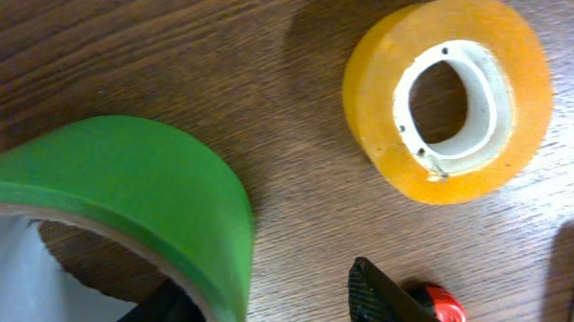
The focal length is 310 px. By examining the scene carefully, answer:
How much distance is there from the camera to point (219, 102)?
0.329 ft

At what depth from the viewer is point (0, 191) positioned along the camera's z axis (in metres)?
0.06

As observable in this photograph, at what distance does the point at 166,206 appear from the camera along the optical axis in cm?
6.9

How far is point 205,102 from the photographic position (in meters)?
0.10

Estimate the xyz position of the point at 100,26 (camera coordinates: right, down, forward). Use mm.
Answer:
(-56, -40, 91)

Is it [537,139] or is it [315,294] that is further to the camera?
[315,294]

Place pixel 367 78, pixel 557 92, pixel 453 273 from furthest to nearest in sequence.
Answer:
pixel 453 273 > pixel 557 92 > pixel 367 78

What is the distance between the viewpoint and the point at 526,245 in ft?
0.41

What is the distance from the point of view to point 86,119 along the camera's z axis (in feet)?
0.33

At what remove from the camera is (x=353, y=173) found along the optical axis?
11.1 cm

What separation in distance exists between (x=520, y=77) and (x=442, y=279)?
0.09 metres

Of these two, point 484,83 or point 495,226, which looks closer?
point 484,83

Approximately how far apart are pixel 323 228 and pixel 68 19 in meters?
0.11

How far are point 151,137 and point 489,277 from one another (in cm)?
14.3

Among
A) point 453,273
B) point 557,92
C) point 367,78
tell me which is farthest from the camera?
point 453,273

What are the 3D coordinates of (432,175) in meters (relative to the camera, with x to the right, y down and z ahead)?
(0.042, 0.004, 0.091)

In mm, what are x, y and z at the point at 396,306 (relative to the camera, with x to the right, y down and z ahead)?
(23, 30, 64)

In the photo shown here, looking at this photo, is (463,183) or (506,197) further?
(506,197)

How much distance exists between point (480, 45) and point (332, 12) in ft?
0.13

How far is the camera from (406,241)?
12.3cm

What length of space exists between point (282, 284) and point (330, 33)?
0.10 meters

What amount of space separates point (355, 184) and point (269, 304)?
0.07m

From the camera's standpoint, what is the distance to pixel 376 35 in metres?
0.08
